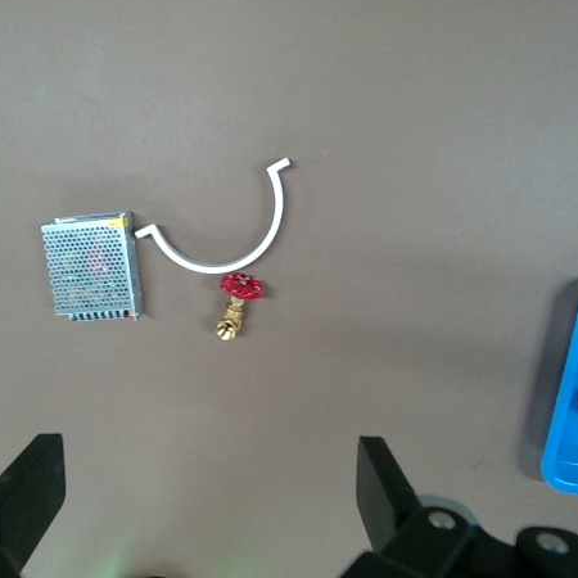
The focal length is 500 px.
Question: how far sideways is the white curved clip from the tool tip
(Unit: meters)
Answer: 0.031 m to the left, roughly.

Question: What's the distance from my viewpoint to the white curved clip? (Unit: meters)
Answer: 0.594 m.

